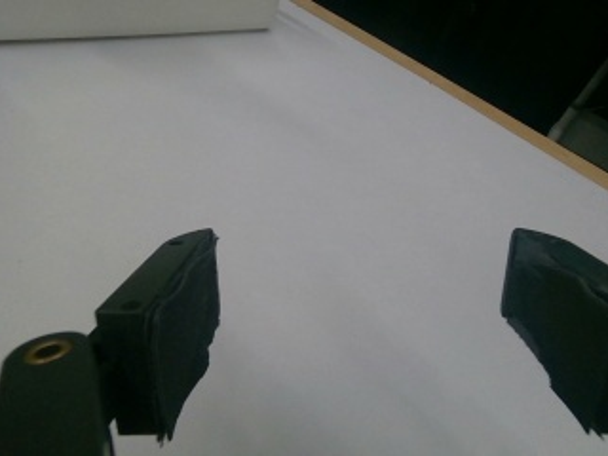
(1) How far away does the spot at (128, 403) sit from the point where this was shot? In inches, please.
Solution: 3 in
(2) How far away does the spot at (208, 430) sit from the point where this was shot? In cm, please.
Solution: 14 cm
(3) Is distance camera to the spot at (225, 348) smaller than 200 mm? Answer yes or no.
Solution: yes
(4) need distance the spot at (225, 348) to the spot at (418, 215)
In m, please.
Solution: 0.15 m
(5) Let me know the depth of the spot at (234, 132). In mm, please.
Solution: 274 mm
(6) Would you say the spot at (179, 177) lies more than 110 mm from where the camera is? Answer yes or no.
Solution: yes
